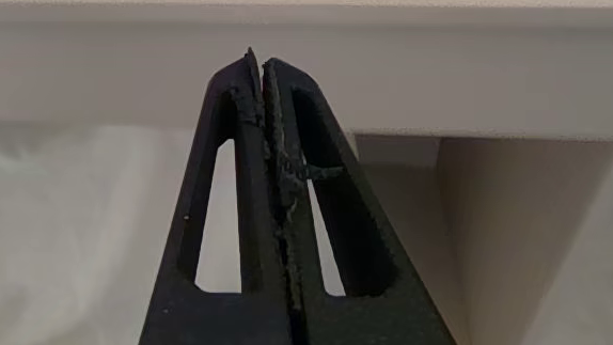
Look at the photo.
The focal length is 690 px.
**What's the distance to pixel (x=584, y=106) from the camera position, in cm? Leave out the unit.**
44.2

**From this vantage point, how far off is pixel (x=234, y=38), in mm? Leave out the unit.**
384

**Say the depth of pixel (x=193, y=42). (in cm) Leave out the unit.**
38.6

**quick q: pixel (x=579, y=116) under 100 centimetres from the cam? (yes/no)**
yes

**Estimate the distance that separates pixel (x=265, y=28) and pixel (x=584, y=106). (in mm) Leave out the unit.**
202

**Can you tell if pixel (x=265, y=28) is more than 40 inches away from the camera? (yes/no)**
no

